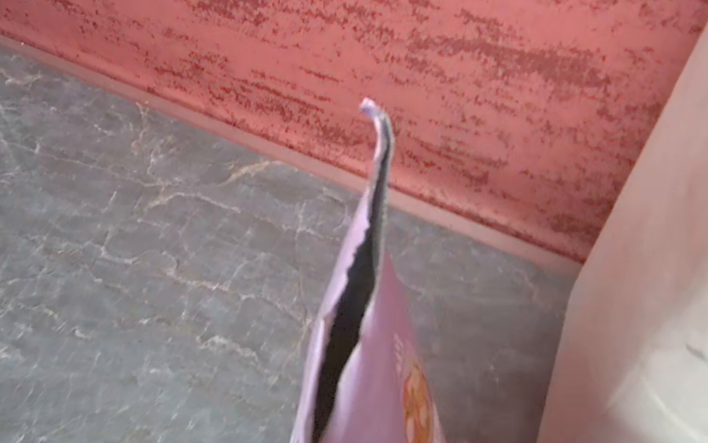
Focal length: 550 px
Would you say the surface at (101,58) or the surface at (467,423) is farther from the camera?
A) the surface at (467,423)
B) the surface at (101,58)
B)
which is deeper the surface at (625,94) or the surface at (236,196)
A) the surface at (236,196)
B) the surface at (625,94)
A)
Which has more distance from the camera: the surface at (344,106) or the surface at (560,133)?
A) the surface at (560,133)
B) the surface at (344,106)
B)
Estimate how far from the lens the surface at (425,138) is.
A) 43.6 cm
B) 9.7 cm
C) 20.6 cm
D) 92.6 cm
A)
how far between the surface at (467,423) and the surface at (344,106)
A) 12.8 cm
B) 47.8 cm
C) 6.6 cm
D) 24.7 cm
D)
The surface at (560,133) and the surface at (101,58): distance?
A) 45.5 cm
B) 99.3 cm
A)
Next, the distance between the surface at (425,138) and the surface at (625,94).
A) 39.7 cm
B) 19.8 cm
C) 28.0 cm
D) 14.0 cm
D)
